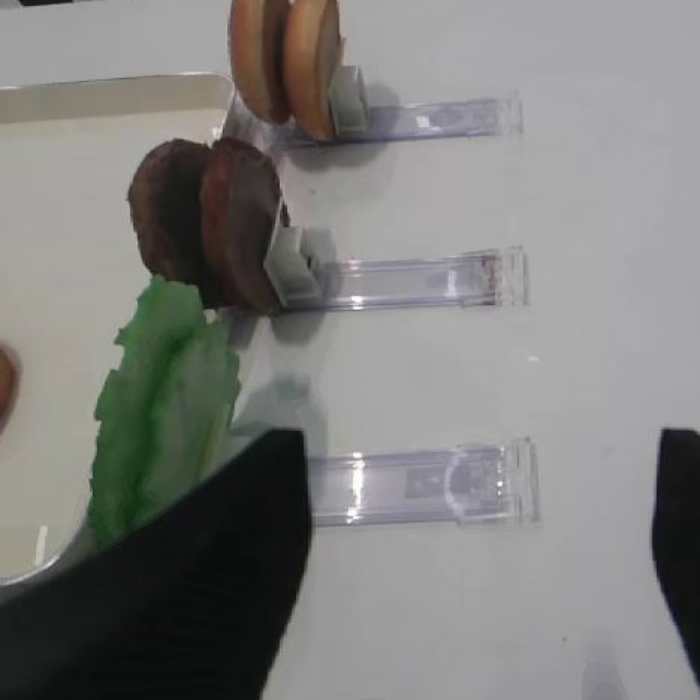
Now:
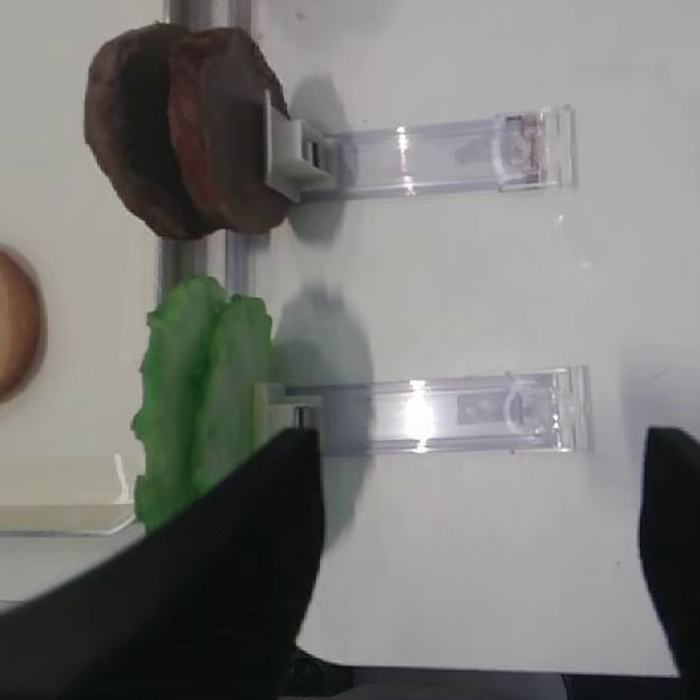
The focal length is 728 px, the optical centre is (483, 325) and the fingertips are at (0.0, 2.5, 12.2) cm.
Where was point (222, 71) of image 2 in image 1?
[250, 168]
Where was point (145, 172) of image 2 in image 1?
[168, 231]
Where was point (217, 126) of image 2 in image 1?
[239, 201]
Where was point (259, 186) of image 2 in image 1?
[259, 263]
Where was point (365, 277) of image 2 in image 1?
[333, 373]
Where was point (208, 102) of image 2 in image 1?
[237, 178]
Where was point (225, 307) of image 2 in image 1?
[191, 332]
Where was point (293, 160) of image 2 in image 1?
[291, 252]
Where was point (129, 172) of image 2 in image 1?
[156, 226]
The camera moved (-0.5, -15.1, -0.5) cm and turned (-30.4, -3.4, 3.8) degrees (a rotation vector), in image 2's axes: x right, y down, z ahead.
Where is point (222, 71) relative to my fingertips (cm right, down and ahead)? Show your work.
In image 1: (250, 168)
Lens distortion: small
Corrected for the turn = (250, 168) rotated by (30.4, 3.4, -3.8) degrees = (205, -311)
Disparity in y = -311 - 71 = -382 px
Pixels from centre = -311 - 325 = -636 px
Depth = (focal length * move down - pixels from centre * move ahead) / disparity = (728 * (-15.1) - (-636) * (-0.5)) / (-382) = (-10992.8 - 318) / (-382) = -11310.8 / (-382) = 29.6 cm
Right of the camera ≈ -10.5 cm
Down from the camera ≈ -10.2 cm
Offset = (right, down, depth) - fingertips = (-10.5, -10.2, 29.6) - (0.0, 2.5, 12.2) = (-10.5, -12.7, 17.4) cm
Would closing now pinch that exact spot? no
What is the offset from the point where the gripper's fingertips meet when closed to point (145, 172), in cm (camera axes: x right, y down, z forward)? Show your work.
In image 1: (168, 231)
Lens distortion: small
Corrected for the turn = (168, 231) rotated by (30.4, 3.4, -3.8) degrees = (130, -201)
Disparity in y = -201 - 172 = -373 px
Pixels from centre = -201 - 325 = -526 px
Depth = (focal length * move down - pixels from centre * move ahead) / disparity = (728 * (-15.1) - (-526) * (-0.5)) / (-373) = (-10992.8 - 263) / (-373) = -11255.8 / (-373) = 30.2 cm
Right of the camera ≈ -13.9 cm
Down from the camera ≈ -6.3 cm
Offset = (right, down, depth) - fingertips = (-13.9, -6.3, 30.2) - (0.0, 2.5, 12.2) = (-13.9, -8.8, 18.0) cm
Would closing now pinch that exact spot? no
